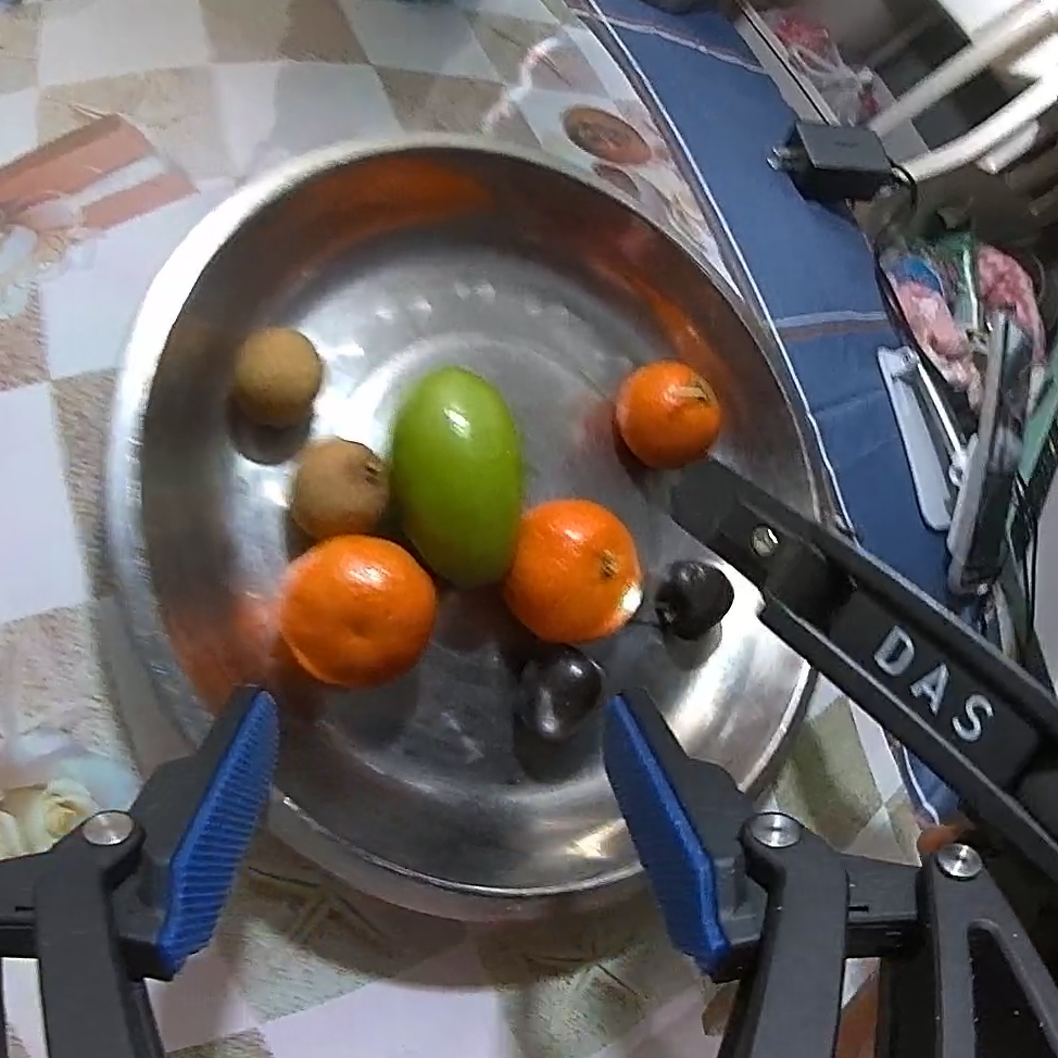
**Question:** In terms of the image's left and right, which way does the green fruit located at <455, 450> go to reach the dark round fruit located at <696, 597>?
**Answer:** Right

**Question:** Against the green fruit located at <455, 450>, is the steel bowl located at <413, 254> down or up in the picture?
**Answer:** Up

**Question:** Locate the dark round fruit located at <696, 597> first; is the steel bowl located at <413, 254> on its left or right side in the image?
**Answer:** Left

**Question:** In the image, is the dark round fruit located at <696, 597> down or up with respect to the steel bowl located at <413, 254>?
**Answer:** Down

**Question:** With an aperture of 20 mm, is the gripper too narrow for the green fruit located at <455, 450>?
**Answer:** Yes

